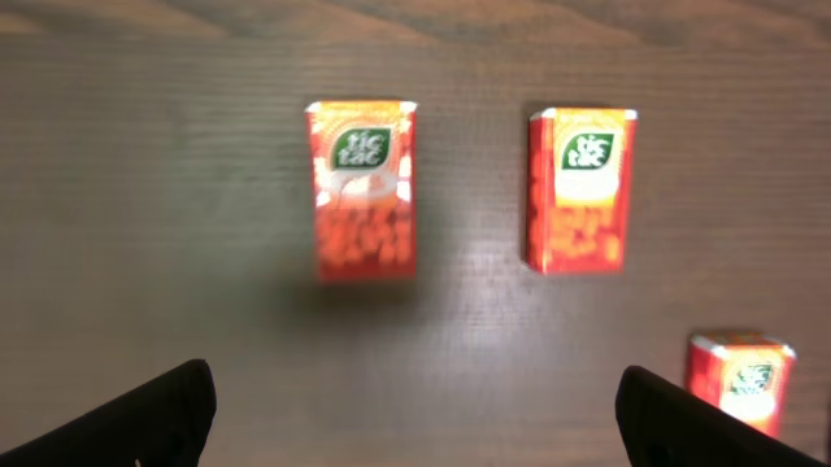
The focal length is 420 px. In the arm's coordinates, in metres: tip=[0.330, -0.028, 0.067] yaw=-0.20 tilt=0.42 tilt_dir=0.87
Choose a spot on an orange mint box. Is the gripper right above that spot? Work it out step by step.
Orange mint box: pixel (361, 130)
Where the gripper would land: (379, 302)
Error right in the picture ≈ -0.008 m
Error up in the picture ≈ 0.068 m
Picture right, in the arm's axes = (cos(yaw), sin(yaw)) = (cos(-0.20), sin(-0.20)) = (0.980, -0.199)
Picture up, in the arm's axes = (-sin(yaw), cos(yaw)) = (0.199, 0.980)
Move = error right × picture right + error up × picture up = -0.008 × (0.980, -0.199) + 0.068 × (0.199, 0.980) = (0.006, 0.068) m
New position = tip + move = (0.330, -0.028) + (0.006, 0.068) = (0.336, 0.040) m
Length of the move = √(0.006² + 0.068²) = 0.068 m
Lined up (within 0.02 m)? 0.068 ≥ 0.02, so no
